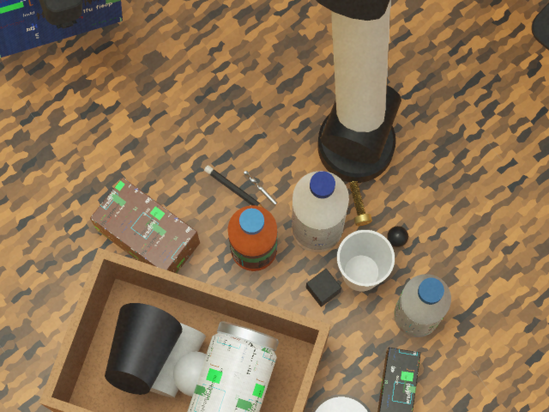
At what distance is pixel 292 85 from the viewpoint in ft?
5.734

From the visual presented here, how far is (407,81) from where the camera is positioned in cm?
174.9

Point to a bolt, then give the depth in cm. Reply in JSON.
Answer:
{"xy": [359, 206], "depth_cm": 168.7}

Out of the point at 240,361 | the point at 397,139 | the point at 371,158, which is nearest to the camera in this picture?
the point at 240,361

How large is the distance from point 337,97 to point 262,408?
41.5 centimetres

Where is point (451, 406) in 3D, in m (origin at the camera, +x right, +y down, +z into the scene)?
(0.227, 0.257, 1.634)

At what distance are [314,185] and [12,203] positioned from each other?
45.1cm

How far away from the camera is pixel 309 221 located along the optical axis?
1544 millimetres

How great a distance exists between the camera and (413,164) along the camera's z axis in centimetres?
171.8

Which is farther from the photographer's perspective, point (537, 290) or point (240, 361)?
point (537, 290)

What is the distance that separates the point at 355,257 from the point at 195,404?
0.321 metres

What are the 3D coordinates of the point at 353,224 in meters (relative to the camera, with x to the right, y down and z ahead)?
(0.106, 0.025, 1.696)

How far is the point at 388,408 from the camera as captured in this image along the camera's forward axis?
62.68 inches

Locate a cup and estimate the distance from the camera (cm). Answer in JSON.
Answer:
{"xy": [141, 347], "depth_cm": 149.3}

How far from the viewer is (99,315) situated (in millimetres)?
1651

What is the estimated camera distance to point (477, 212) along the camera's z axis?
1700mm

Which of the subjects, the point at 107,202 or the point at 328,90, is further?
the point at 328,90

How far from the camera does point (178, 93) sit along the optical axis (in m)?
1.745

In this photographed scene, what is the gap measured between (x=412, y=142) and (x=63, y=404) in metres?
0.582
